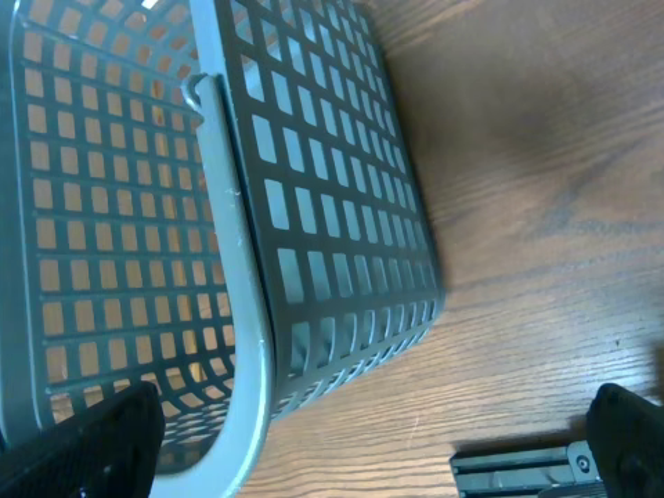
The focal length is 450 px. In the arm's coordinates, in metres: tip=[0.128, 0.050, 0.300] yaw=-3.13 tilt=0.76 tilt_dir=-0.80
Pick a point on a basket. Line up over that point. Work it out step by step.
Basket: at (227, 251)
Spot straight below the gripper: (584, 317)
Error right in the image ≈ -0.085 m
Error up in the image ≈ 0.038 m
Image right, in the arm's axes = (cos(yaw), sin(yaw)) = (cos(-3.13), sin(-3.13)) = (-1.000, -0.012)
Image up, in the arm's axes = (-sin(yaw), cos(yaw)) = (0.012, -1.000)
Move = error right × image right + error up × image up = -0.085 × (-1.000, -0.012) + 0.038 × (0.012, -1.000) = (0.085, -0.037) m
Target = tip + move = (0.128, 0.050) + (0.085, -0.037) = (0.213, 0.013) m
Distance to move = √(0.085² + (-0.037)²) = 0.093 m
Lined up before moving (within 0.02 m)? 0.093 ≥ 0.02, so no
